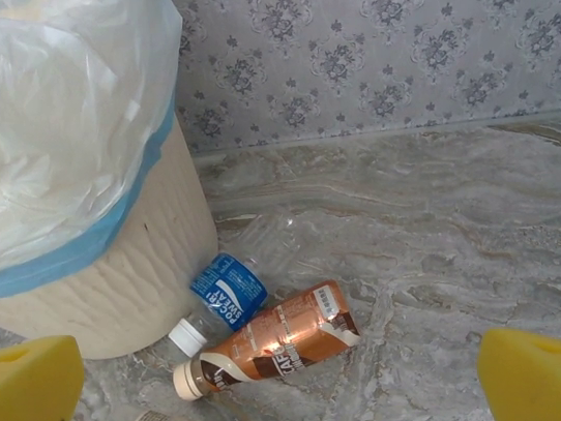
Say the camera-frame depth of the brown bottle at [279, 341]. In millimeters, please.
333 millimetres

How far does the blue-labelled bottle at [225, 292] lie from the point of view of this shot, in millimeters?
359 millimetres

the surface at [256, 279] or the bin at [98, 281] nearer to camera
the bin at [98, 281]

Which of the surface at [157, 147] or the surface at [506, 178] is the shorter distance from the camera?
the surface at [157, 147]

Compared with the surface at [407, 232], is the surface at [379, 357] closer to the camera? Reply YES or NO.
YES

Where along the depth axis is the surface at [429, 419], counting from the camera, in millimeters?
331 millimetres

